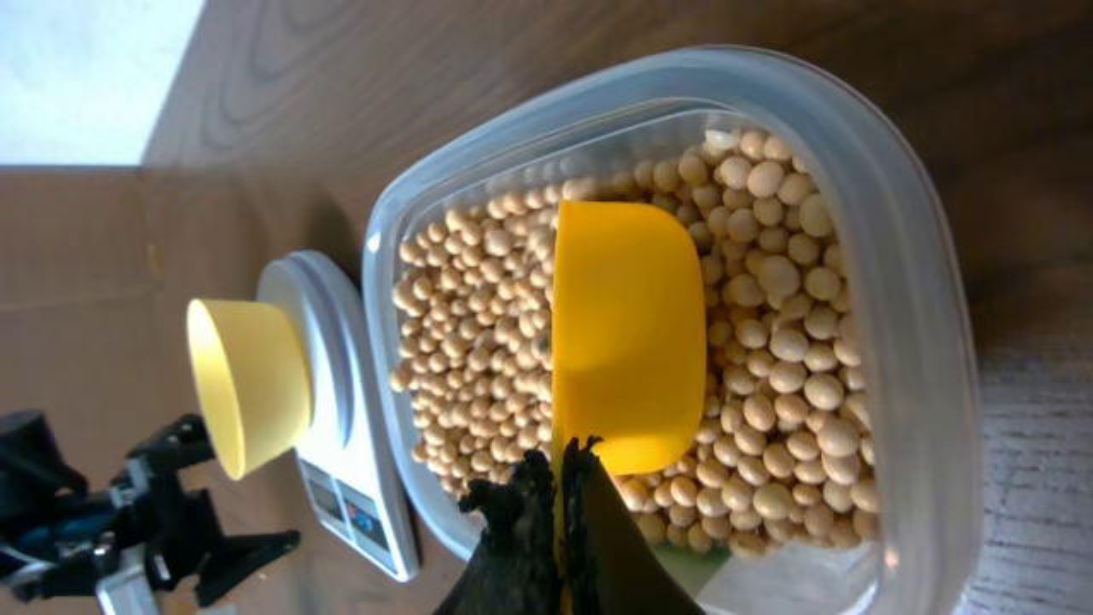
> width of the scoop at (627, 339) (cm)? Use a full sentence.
The scoop at (627, 339) measures 3.2 cm across.
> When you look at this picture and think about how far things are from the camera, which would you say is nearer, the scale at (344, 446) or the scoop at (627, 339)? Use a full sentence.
Between the scale at (344, 446) and the scoop at (627, 339), the one more in the foreground is the scoop.
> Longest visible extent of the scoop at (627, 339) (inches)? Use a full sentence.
From one end to the other, the scoop at (627, 339) is roughly 2.2 in.
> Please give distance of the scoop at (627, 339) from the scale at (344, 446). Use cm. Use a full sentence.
The distance separating the scoop at (627, 339) and the scale at (344, 446) is roughly 30.2 cm.
